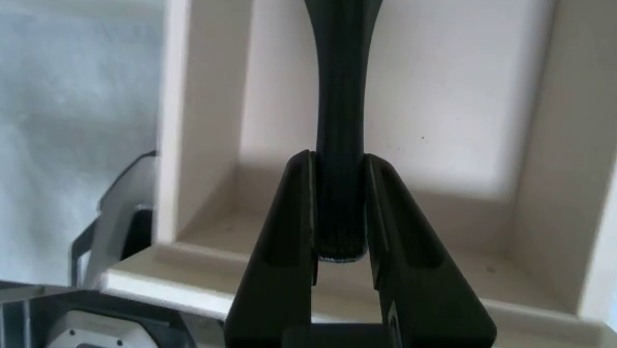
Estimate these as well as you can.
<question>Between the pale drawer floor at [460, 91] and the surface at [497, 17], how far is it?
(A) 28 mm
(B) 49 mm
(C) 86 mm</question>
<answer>C</answer>
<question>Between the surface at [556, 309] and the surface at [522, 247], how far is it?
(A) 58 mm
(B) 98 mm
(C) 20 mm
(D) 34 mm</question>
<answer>B</answer>
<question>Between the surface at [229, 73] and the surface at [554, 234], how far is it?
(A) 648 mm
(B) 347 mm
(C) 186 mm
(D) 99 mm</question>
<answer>B</answer>
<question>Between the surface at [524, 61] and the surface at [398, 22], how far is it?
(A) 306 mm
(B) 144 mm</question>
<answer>B</answer>
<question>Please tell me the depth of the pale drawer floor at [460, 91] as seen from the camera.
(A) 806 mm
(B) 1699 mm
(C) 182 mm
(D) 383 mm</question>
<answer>D</answer>
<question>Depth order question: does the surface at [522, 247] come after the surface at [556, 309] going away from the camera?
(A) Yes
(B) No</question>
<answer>A</answer>
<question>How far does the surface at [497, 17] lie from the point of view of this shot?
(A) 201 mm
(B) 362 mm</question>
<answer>B</answer>
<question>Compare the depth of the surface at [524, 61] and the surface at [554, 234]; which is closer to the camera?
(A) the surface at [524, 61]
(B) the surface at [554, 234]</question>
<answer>B</answer>
